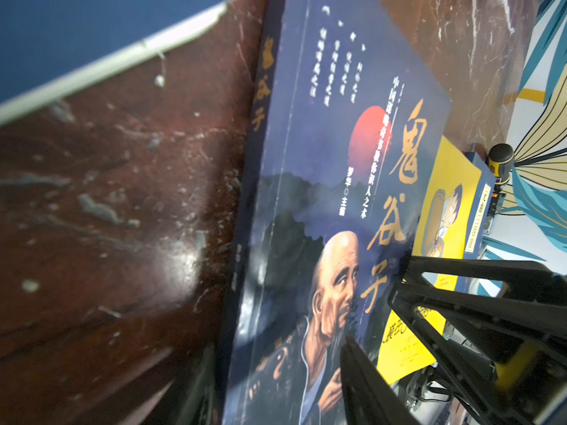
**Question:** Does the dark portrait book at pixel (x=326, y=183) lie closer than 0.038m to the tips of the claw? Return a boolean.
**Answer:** false

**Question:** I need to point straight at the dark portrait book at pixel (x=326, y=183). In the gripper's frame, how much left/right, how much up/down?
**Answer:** right by 0.020m and up by 0.053m

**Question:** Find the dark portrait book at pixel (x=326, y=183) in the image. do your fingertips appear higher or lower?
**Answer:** lower

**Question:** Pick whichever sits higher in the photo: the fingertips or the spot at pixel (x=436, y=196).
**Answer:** the spot at pixel (x=436, y=196)

